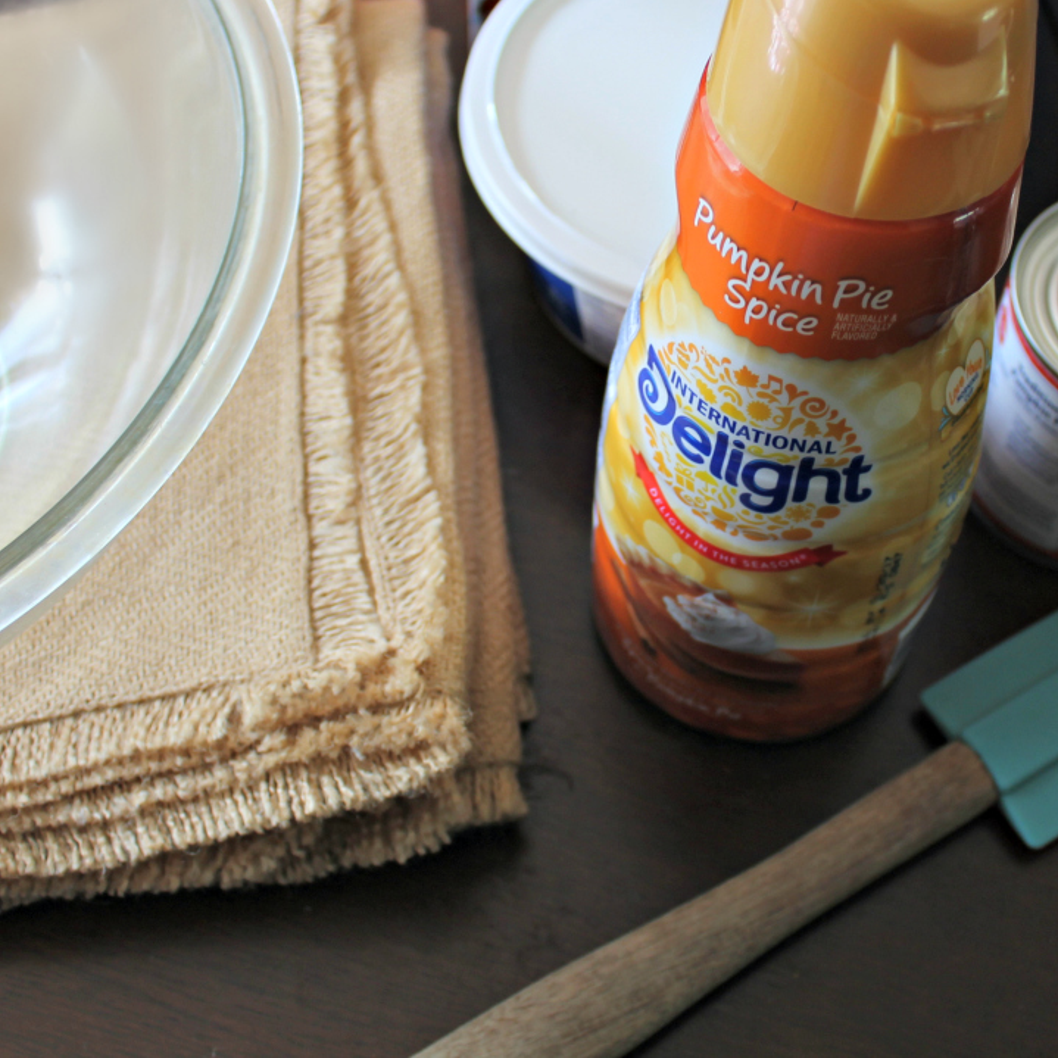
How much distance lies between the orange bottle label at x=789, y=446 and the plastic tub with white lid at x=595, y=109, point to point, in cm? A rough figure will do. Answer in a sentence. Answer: From the orange bottle label at x=789, y=446 to the plastic tub with white lid at x=595, y=109 it is 17 cm.
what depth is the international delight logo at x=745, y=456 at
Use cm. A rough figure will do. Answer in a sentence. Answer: The international delight logo at x=745, y=456 appears at a camera distance of 32 cm.
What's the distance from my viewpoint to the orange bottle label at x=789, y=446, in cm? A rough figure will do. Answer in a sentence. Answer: The orange bottle label at x=789, y=446 has a depth from the camera of 32 cm.
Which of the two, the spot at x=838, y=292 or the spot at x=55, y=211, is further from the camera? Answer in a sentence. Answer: Of the two, the spot at x=838, y=292 and the spot at x=55, y=211, the farther is the spot at x=55, y=211.
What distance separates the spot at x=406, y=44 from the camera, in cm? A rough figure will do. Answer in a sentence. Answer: In this image, the depth of the spot at x=406, y=44 is roughly 49 cm.
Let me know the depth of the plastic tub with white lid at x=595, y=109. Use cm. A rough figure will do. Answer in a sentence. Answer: The photo places the plastic tub with white lid at x=595, y=109 at a depth of 45 cm.
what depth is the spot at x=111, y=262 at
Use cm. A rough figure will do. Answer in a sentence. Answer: The z-distance from the camera to the spot at x=111, y=262 is 42 cm.
